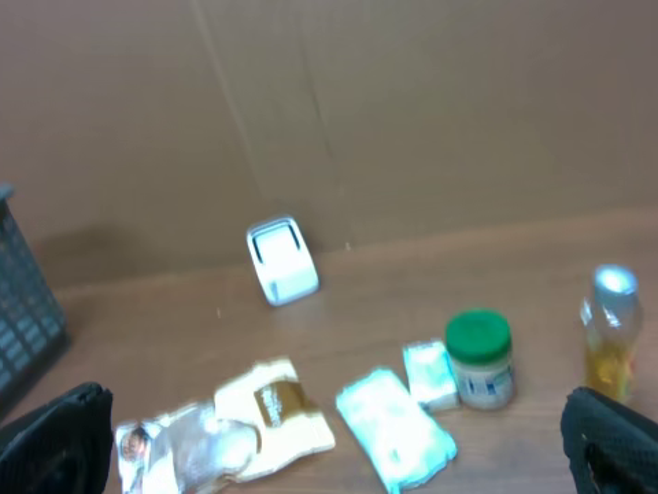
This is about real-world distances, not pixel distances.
Measured point to point, pixel [455, 427] and pixel [189, 424] are 0.30 m apart.
The distance separating pixel [107, 43] and pixel [239, 179] is roughly 0.29 m.
Looking through the camera, pixel [106, 299] is about 0.92 m away.
The distance between the lens and pixel [107, 43] is 0.72 m.
Checking pixel [166, 37] against pixel [455, 427], the one with less depth is pixel [455, 427].
Of the two, pixel [239, 179] and pixel [189, 424], the one nearest the camera is pixel [189, 424].
The range from the camera to pixel [221, 162] is 0.80 m.
